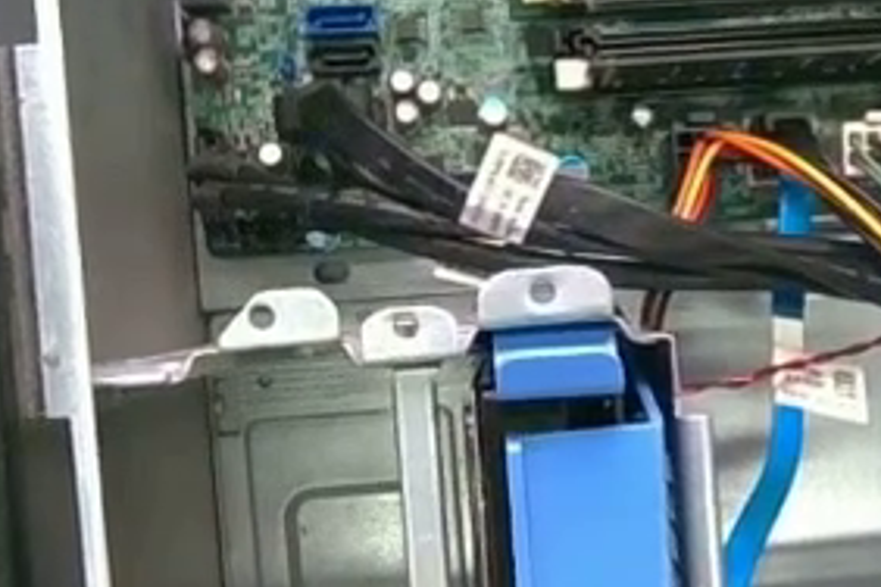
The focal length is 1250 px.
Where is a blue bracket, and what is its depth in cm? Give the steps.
Position in the image: (592, 479)
Edge pixels: (506, 483), (667, 469)
Apparent span = √((667 - 506)² + (483 - 469)²) = 162 px
Physical span ≈ 2.1 cm
Depth = focal length × physical span / apparent span = 1250 × 2.1 / 162 = 16.2 cm
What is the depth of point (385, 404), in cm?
31.4
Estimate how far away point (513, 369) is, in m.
0.157
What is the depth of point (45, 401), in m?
0.147
